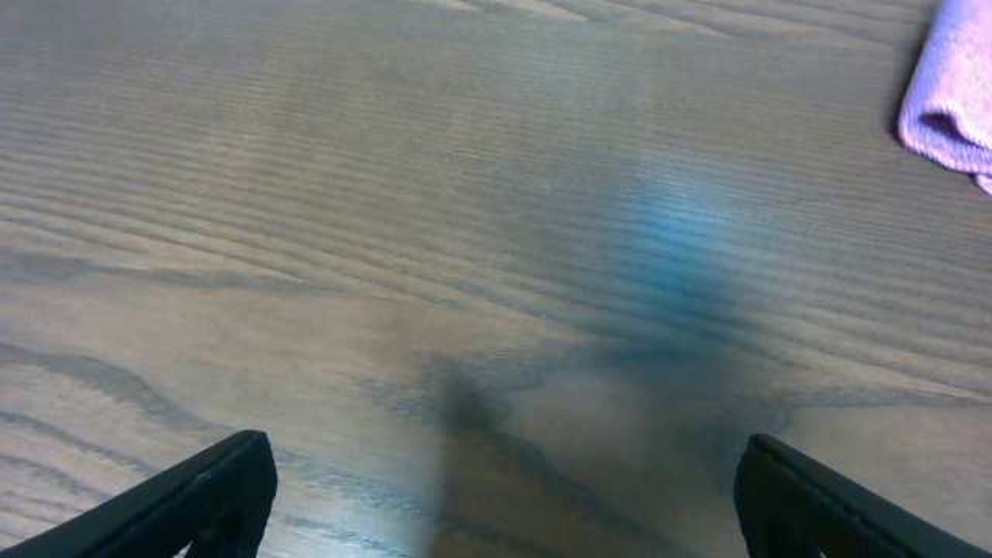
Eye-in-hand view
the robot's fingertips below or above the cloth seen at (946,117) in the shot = Below
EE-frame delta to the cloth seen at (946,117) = Right 20.2 cm, up 3.9 cm and forward 16.5 cm
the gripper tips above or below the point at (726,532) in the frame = Above
